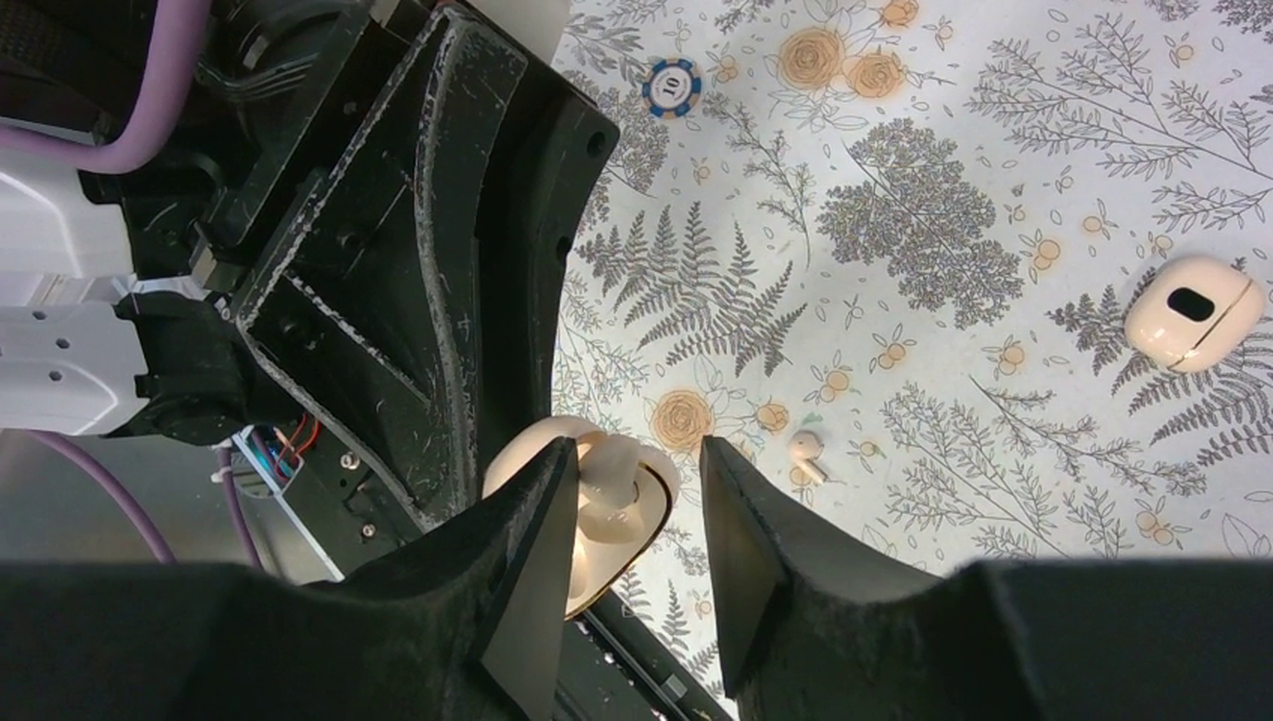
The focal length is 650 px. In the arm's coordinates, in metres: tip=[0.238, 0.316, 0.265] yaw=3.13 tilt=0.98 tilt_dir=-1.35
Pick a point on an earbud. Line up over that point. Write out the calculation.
Earbud: at (806, 446)
Spot straight below the gripper: (659, 444)
Gap right in the picture ≈ 0.013 m
Gap up in the picture ≈ -0.014 m
Picture right, in the arm's axes = (cos(yaw), sin(yaw)) = (cos(3.13), sin(3.13)) = (-1.000, 0.012)
Picture up, in the arm's axes = (-sin(yaw), cos(yaw)) = (-0.012, -1.000)
Move = gap right · picture right + gap up · picture up = 0.013 · (-1.000, 0.012) + (-0.014) · (-0.012, -1.000) = (-0.013, 0.014) m
Goal = tip + move = (0.238, 0.316) + (-0.013, 0.014) = (0.225, 0.330) m
Distance to move = √((-0.013)² + 0.014²) = 0.019 m
Already lined up (within 0.02 m)? 0.019 < 0.02, so yes
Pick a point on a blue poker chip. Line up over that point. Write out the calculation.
Blue poker chip: at (674, 83)
Spot straight below the gripper: (659, 444)
Gap right in the picture ≈ -0.066 m (measured in the arm's xy plane; from this camera angle, the point appears right of the landing spot)
Gap up in the picture ≈ 0.222 m
Picture right, in the arm's axes = (cos(yaw), sin(yaw)) = (cos(3.13), sin(3.13)) = (-1.000, 0.012)
Picture up, in the arm's axes = (-sin(yaw), cos(yaw)) = (-0.012, -1.000)
Move = gap right · picture right + gap up · picture up = -0.066 · (-1.000, 0.012) + 0.222 · (-0.012, -1.000) = (0.063, -0.223) m
Goal = tip + move = (0.238, 0.316) + (0.063, -0.223) = (0.301, 0.093) m
Distance to move = √(0.063² + (-0.223)²) = 0.232 m
Already lined up (within 0.02 m)? 0.232 ≥ 0.02, so no
